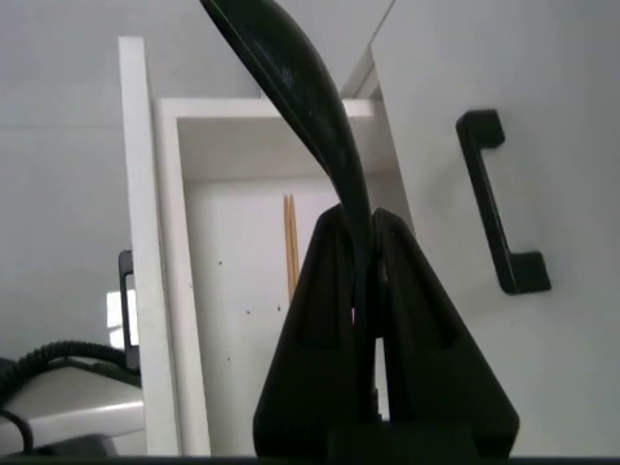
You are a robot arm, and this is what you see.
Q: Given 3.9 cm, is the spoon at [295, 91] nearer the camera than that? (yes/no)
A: no
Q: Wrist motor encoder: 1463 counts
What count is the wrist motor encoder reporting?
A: The wrist motor encoder is reporting 1463 counts.
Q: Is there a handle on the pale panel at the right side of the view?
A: Yes, a dark handle is fixed to the panel on the right.
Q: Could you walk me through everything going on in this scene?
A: A dark gripper holds a long, dark utensil that looks like a spoon over an open white drawer. Inside the drawer lie a pair of thin wooden sticks and a few small dark specks. A pale surface with a black handle is on the right, and a coiled black cable is at the lower left.
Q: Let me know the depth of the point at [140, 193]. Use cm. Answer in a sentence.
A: The point at [140, 193] appears at a camera distance of 29 cm.
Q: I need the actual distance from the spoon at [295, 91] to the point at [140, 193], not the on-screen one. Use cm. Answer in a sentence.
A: Measured in 3D, the distance from the spoon at [295, 91] to the point at [140, 193] is 23 cm.
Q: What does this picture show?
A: It shows a gripper holding a dark, spoon-like utensil above an open white drawer with thin wooden sticks inside.
